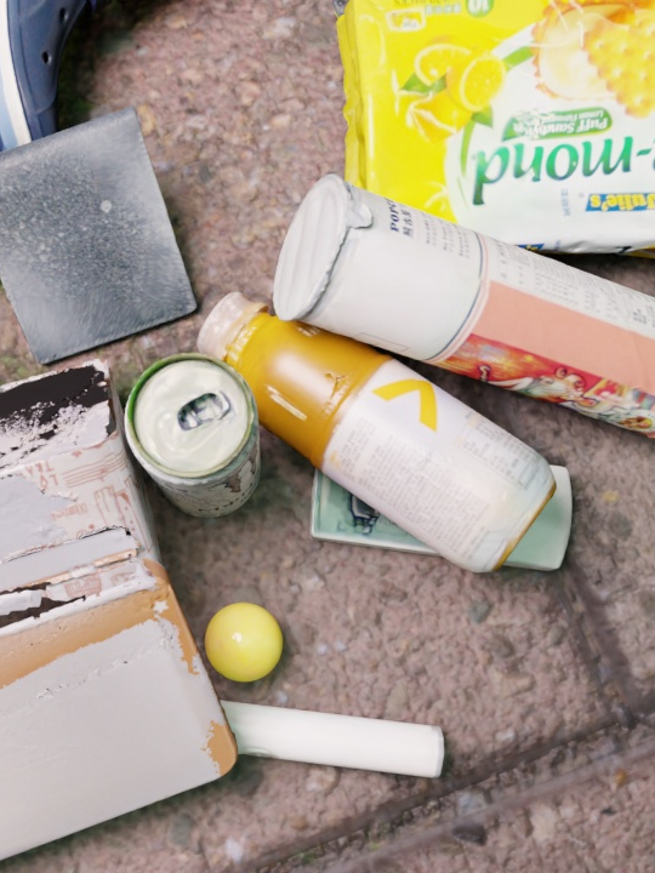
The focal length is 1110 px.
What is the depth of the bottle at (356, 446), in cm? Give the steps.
Opposite edges: (207, 315), (530, 530)
Real span ~ 19.4 cm
Apparent span = sqrt((530 - 207)**2 + (530 - 315)**2) = 388 px
Depth = focal length * real span / apparent span = 1110 * 19.4 / 388 = 55.5 cm
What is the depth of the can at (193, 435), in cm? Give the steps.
Opposite edges: (192, 353), (193, 516)
Real span ~ 7.9 cm
Apparent span = sqrt((193 - 192)**2 + (516 - 353)**2) = 163 px
Depth = focal length * real span / apparent span = 1110 * 7.9 / 163 = 53.8 cm
